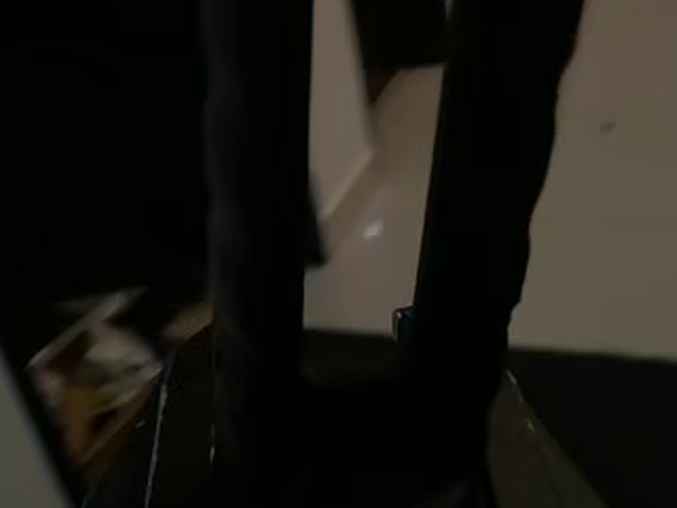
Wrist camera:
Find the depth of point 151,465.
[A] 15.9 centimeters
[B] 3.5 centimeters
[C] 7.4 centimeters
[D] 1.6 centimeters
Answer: C
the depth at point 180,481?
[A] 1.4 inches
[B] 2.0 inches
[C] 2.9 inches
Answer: C
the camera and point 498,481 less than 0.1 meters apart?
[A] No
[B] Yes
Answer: B
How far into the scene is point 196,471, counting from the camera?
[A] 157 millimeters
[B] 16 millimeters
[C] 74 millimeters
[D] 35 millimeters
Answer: C
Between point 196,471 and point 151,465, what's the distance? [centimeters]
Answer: 0.4 centimeters
